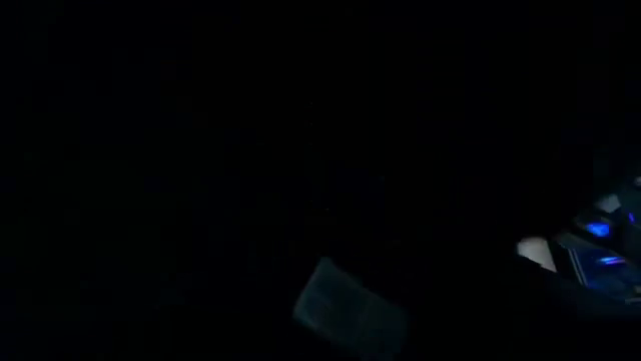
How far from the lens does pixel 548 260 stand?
1.326 ft

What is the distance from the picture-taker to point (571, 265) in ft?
1.31

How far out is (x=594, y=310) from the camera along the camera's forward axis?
0.186 feet

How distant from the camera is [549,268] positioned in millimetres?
398
